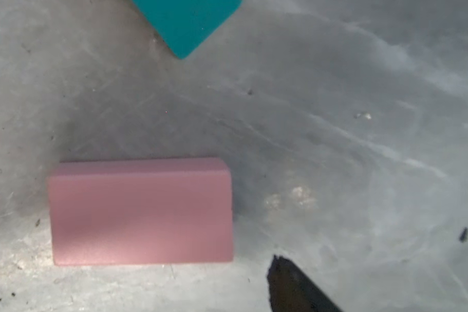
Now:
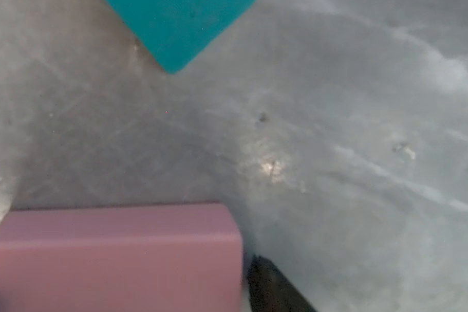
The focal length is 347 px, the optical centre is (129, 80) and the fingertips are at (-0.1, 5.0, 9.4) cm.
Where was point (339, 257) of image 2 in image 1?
[318, 205]
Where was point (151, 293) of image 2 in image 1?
[167, 215]
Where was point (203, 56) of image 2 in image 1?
[204, 45]
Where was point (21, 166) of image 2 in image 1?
[71, 128]
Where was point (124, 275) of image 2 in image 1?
[147, 200]
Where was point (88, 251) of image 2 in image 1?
[121, 181]
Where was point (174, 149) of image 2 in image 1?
[184, 116]
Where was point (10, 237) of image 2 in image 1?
[63, 173]
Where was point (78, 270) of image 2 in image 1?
[114, 195]
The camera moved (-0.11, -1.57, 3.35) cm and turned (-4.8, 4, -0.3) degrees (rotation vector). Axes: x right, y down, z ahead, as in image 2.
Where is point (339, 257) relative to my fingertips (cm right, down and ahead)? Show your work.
In image 1: (318, 205)
Lens distortion: small
With the camera's turn undone = (318, 205) rotated by (4.8, -4, 0.3) degrees = (283, 170)
Parallax in y = 170 - 257 = -87 px
Pixels from centre = 170 - 80 = 90 px
Depth = (focal length * move down - pixels from centre * move ahead) / parallax = (347 * (-1.57) - 90 * 3.35) / (-87) = (-544.79 - 301.5) / (-87) = -846.29 / (-87) = 9.7 cm
Right of the camera ≈ 5.9 cm
Down from the camera ≈ 4.7 cm
From the fingertips = (right, down, depth) - fingertips = (5.9, 4.7, 9.7) - (-0.1, 5.0, 9.4) = (6.0, -0.3, 0.3) cm
Between the fingers? no
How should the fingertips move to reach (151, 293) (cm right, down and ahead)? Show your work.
In image 1: (167, 215)
Lens distortion: small
With the camera's turn undone = (167, 215) rotated by (4.8, -4, 0.3) degrees = (141, 182)
Parallax in y = 182 - 293 = -111 px
Pixels from centre = 182 - 80 = 102 px
Depth = (focal length * move down - pixels from centre * move ahead) / parallax = (347 * (-1.57) - 102 * 3.35) / (-111) = (-544.79 - 341.7) / (-111) = -886.49 / (-111) = 8.0 cm
Right of the camera ≈ 0.5 cm
Down from the camera ≈ 4.6 cm
From the fingertips = (right, down, depth) - fingertips = (0.5, 4.6, 8.0) - (-0.1, 5.0, 9.4) = (0.6, -0.4, -1.4) cm
Between the fingers? maybe
